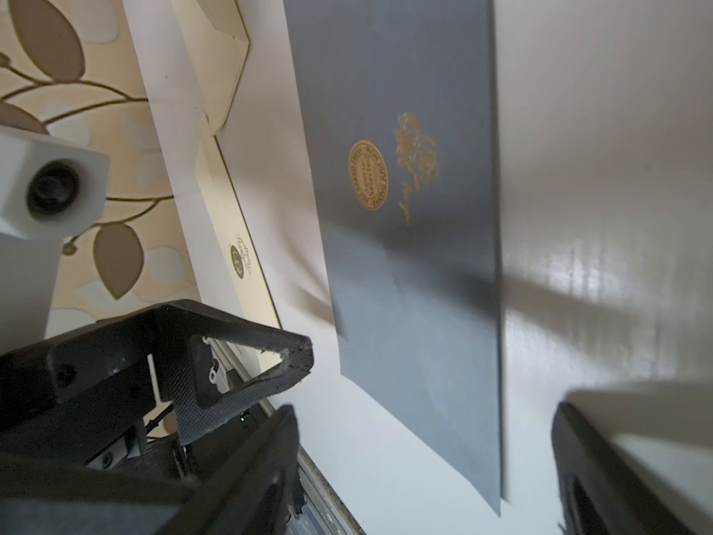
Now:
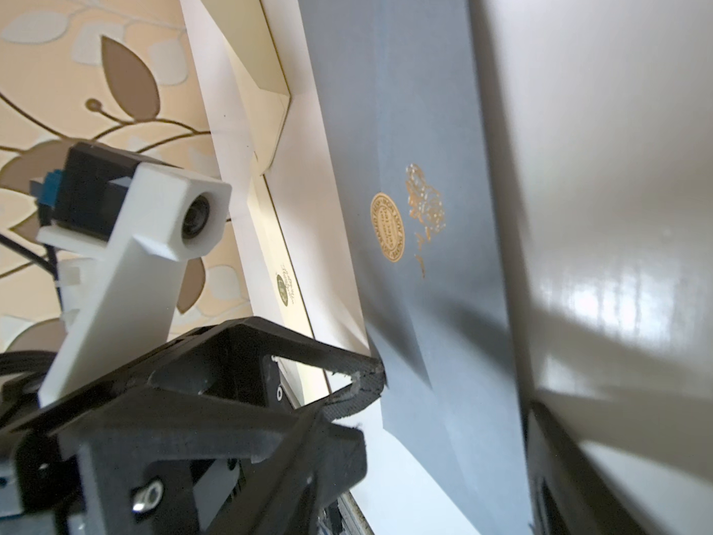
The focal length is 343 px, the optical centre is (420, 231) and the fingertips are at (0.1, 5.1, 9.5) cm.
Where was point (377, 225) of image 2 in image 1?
[355, 173]
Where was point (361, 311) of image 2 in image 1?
[324, 266]
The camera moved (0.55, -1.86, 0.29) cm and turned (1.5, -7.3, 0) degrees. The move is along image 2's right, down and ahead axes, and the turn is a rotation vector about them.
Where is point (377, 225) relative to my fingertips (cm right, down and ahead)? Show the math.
Match in image 1: (355, 173)
Lens distortion: small, but non-square pixels can throw off triangulation
Depth by eye: about 14.7 cm
Right of the camera = (x - centre x) * depth / focal length = (377 - 420) * 14.7 / 343 = -1.8 cm
Down from the camera = (y - centre y) * depth / focal length = (225 - 231) * 14.7 / 343 = -0.3 cm
From the fingertips = (right, down, depth) - fingertips = (-1.8, -0.3, 14.7) - (0.1, 5.1, 9.5) = (-1.9, -5.4, 5.2) cm
Between the fingers? no
